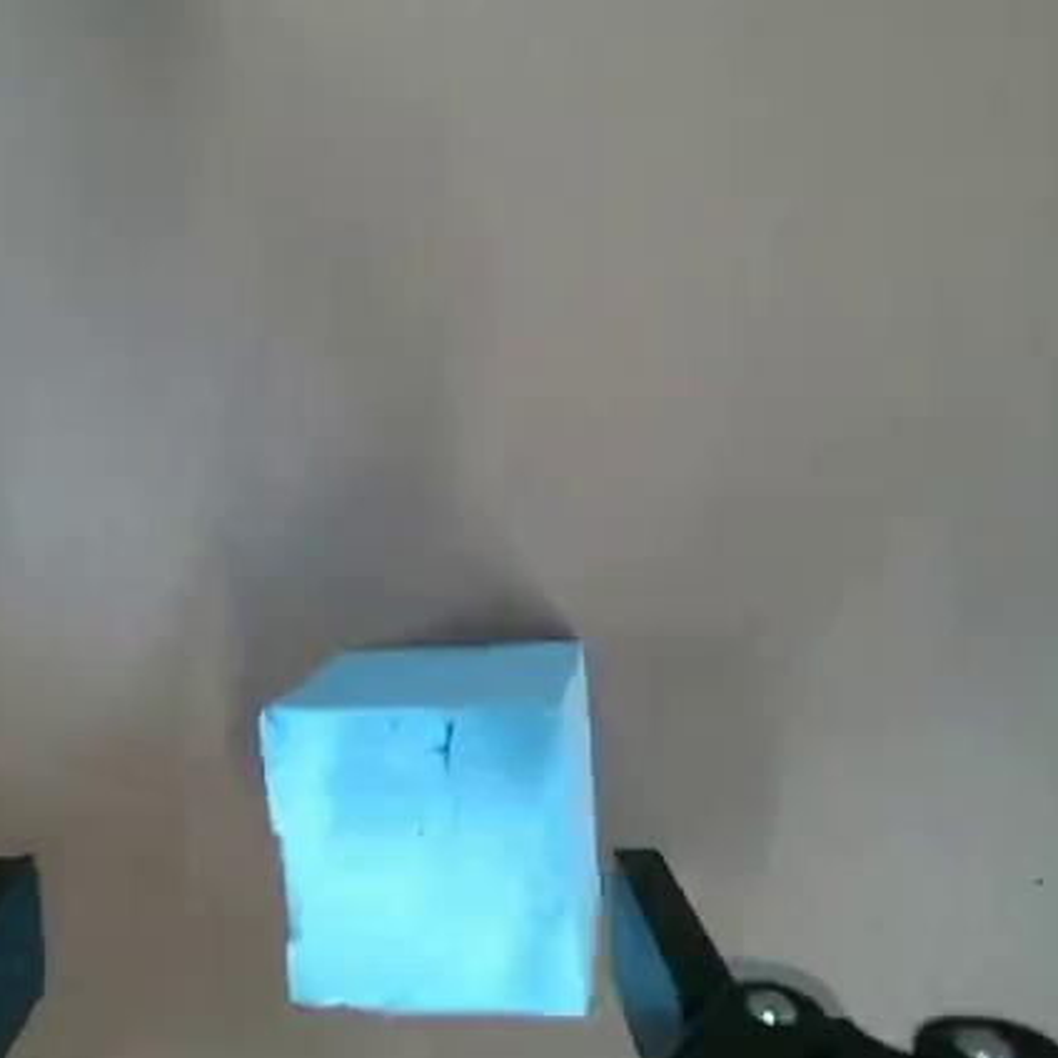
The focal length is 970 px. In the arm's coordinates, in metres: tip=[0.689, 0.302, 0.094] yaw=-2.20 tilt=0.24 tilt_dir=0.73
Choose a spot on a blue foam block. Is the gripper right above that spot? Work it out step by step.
Blue foam block: at (435, 829)
Going straight down, the gripper lands at: (379, 796)
Offset right in the image ≈ 0.011 m
Offset up in the image ≈ -0.005 m
Image right, in the arm's axes = (cos(yaw), sin(yaw)) = (cos(-2.20), sin(-2.20)) = (-0.589, -0.808)
Image up, in the arm's axes = (-sin(yaw), cos(yaw)) = (0.808, -0.589)
Move = offset right × image right + offset up × image up = 0.011 × (-0.589, -0.808) + (-0.005) × (0.808, -0.589) = (-0.011, -0.006) m
Target = tip + move = (0.689, 0.302) + (-0.011, -0.006) = (0.678, 0.296) m
Distance to move = √((-0.011)² + (-0.006)²) = 0.013 m
Lined up (within 0.02 m)? 0.013 < 0.02, so yes
